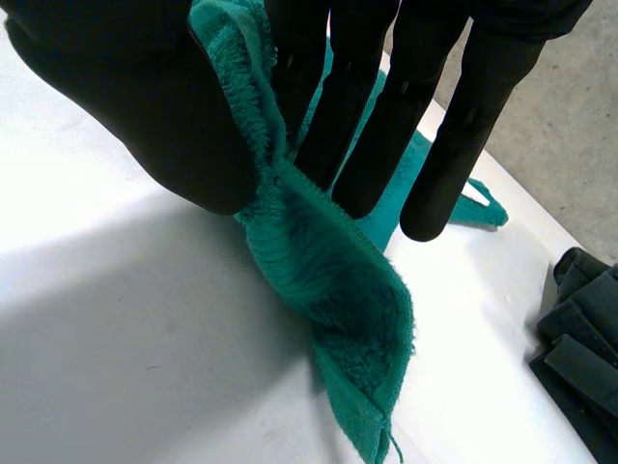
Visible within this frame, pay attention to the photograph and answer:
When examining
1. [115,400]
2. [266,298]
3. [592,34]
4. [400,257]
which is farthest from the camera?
[592,34]

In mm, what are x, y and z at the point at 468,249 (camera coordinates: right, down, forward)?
(132, 17, 306)

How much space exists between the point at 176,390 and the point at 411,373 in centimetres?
11.2

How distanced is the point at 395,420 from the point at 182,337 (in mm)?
94

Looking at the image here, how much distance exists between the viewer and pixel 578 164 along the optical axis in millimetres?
542

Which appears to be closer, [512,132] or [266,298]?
[266,298]

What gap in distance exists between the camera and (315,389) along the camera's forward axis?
0.145 meters

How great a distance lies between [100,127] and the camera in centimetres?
17.0

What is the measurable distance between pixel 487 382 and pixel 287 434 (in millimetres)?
134

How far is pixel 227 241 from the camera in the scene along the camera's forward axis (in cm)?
16.7

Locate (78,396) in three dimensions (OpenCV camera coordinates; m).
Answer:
(-0.062, 0.046, 0.102)

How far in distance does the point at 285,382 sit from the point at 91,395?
0.064 metres

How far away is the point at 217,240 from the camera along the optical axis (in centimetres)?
16.5

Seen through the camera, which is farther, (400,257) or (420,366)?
(400,257)

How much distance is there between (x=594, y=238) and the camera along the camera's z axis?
55.5 cm

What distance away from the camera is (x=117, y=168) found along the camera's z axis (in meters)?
0.159

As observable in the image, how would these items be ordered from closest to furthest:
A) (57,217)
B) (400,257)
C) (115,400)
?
1. (115,400)
2. (57,217)
3. (400,257)

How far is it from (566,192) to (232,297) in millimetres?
590

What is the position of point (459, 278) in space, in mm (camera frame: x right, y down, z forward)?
(107, 35, 265)

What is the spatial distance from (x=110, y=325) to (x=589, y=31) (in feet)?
2.127

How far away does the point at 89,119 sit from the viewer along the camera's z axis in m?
0.170

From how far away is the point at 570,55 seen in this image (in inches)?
20.33

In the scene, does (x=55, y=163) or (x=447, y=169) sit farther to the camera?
(x=55, y=163)
